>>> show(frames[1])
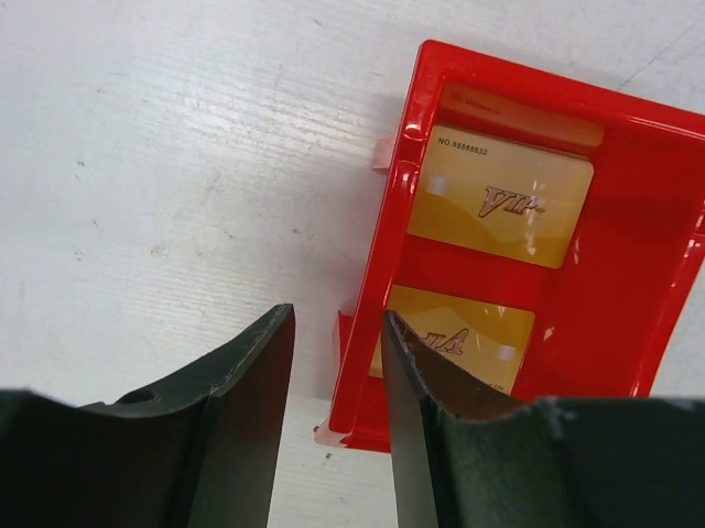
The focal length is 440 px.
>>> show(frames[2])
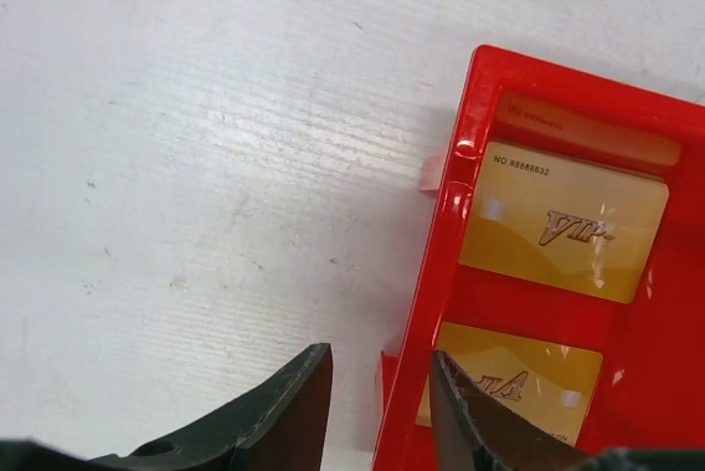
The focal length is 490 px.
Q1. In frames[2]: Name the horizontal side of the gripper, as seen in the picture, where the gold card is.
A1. right

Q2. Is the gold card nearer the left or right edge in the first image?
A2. right

